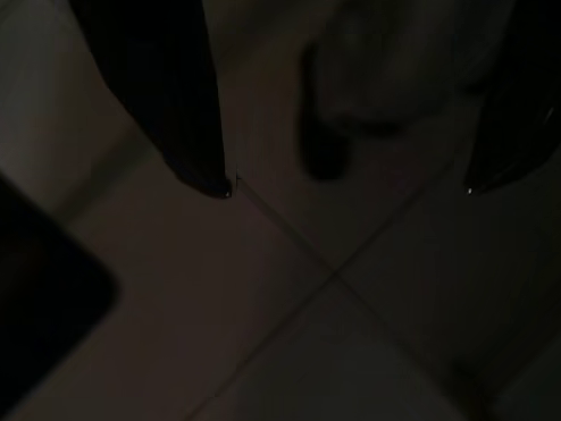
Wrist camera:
In the depth comparison of the surface at x=181, y=161 and the surface at x=91, y=338, the closer one is the surface at x=181, y=161.
The range from the camera to the surface at x=383, y=217 is 67 centimeters.
The segment joining the surface at x=91, y=338 and the surface at x=434, y=375 has a length of 53 centimeters.
The surface at x=434, y=375 sits 69 centimeters from the camera.
